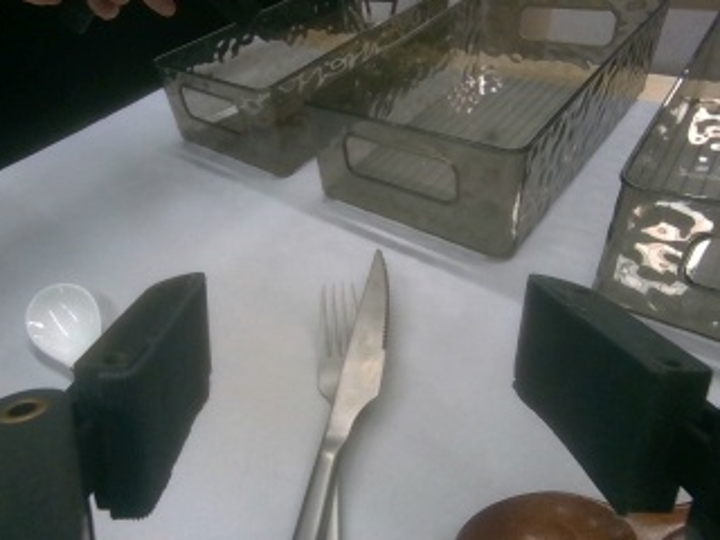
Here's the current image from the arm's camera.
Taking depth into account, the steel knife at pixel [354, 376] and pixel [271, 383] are 5.0 cm apart.
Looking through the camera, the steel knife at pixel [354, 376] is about 23.7 cm away.
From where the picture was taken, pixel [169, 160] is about 44.5 cm away.
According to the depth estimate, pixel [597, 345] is 8.1 cm from the camera.
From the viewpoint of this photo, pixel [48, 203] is 41.6 cm away.
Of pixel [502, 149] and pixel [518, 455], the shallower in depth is pixel [518, 455].
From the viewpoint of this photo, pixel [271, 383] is 25.7 cm away.
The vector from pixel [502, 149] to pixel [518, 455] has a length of 14.6 cm.
